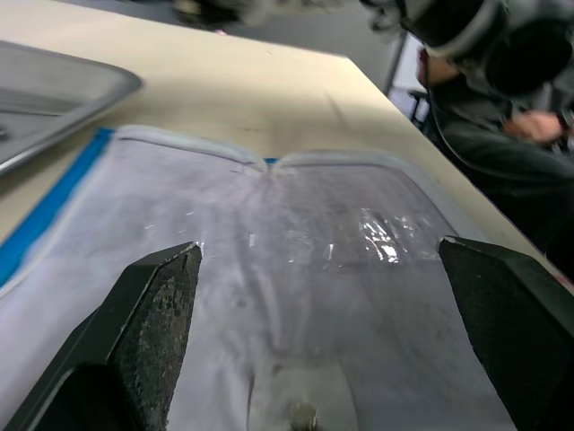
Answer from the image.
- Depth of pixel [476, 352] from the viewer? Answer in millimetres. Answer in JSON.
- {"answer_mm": 84}
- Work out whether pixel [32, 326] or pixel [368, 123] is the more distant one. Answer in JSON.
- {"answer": "pixel [368, 123]"}
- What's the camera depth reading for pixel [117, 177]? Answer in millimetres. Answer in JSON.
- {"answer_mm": 163}
